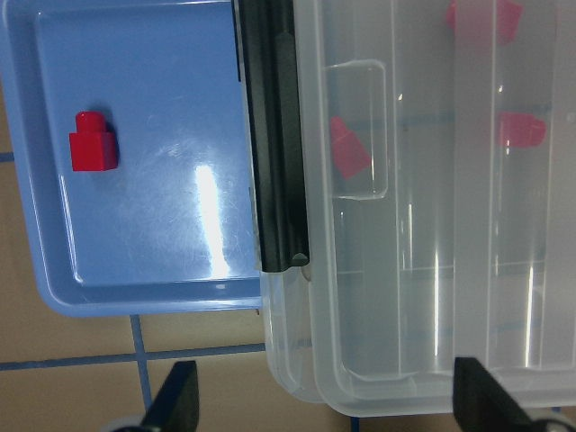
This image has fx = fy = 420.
At what distance from the camera does the point at (121, 68) appear? Tell me briefly.
Answer: Somewhere near 41.4 cm.
At what distance from the camera does the point at (97, 28) appear? Tell me briefly.
Answer: Somewhere near 40.6 cm.
At what distance from the camera does the point at (161, 260) appear? Tell me briefly.
Answer: Somewhere near 45.3 cm.
